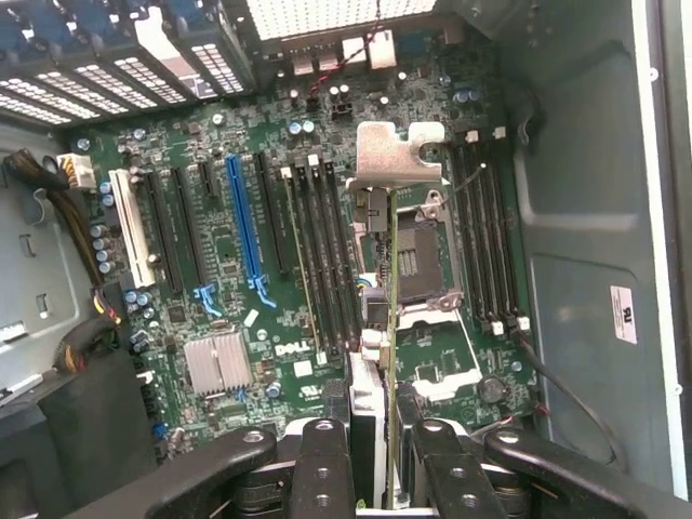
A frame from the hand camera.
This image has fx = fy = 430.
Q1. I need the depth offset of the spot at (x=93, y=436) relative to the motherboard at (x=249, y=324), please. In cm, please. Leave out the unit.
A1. -8.0

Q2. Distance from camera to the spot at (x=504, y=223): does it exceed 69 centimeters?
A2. Nope.

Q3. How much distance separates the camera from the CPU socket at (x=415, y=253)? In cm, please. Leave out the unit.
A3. 32.6

